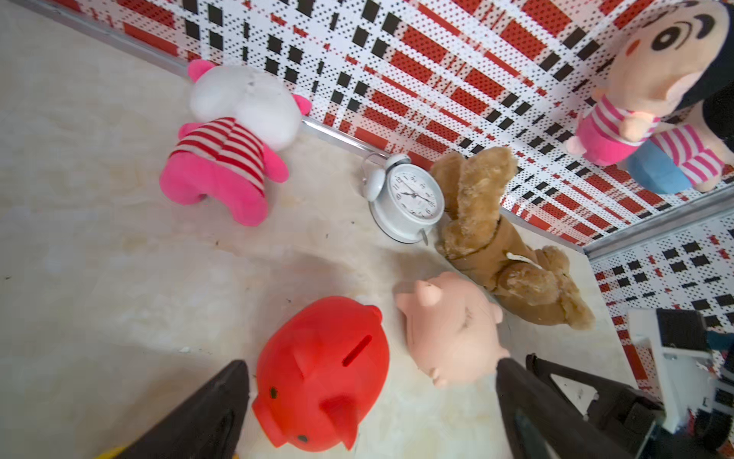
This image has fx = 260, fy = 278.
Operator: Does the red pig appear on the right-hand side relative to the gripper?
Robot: No
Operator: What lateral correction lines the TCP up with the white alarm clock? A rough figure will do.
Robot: 5 centimeters right
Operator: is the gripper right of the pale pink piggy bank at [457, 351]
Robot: No
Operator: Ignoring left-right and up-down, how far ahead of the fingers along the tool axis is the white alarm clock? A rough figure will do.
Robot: ~31 centimeters
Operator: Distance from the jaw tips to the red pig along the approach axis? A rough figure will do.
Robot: ~7 centimeters
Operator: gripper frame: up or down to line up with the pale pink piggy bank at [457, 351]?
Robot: Down
